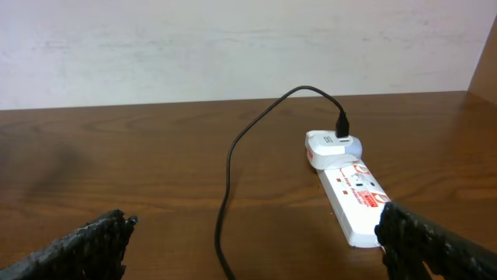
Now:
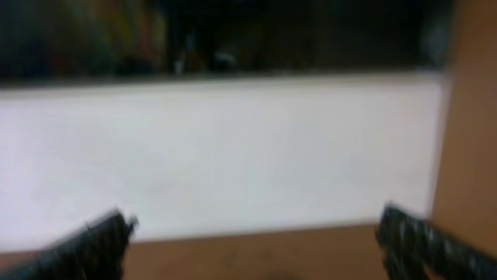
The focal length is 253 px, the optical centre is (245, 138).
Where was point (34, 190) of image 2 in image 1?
[32, 41]
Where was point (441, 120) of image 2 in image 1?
out of view
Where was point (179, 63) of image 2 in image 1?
out of view
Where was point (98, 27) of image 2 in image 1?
out of view
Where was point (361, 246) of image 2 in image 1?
[380, 111]
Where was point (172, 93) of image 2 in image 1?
out of view
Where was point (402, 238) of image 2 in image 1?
on the gripper
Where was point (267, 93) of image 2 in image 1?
out of view
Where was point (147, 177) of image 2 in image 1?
[150, 29]
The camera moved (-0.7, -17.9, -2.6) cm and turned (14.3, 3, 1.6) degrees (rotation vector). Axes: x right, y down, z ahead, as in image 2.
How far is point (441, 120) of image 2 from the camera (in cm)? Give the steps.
Same point in image 1: out of view, so can't triangulate
Depth by eye ≈ 61.3 cm
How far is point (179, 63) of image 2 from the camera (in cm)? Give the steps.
Same point in image 1: out of view, so can't triangulate
Depth by eye ≈ 55.8 cm
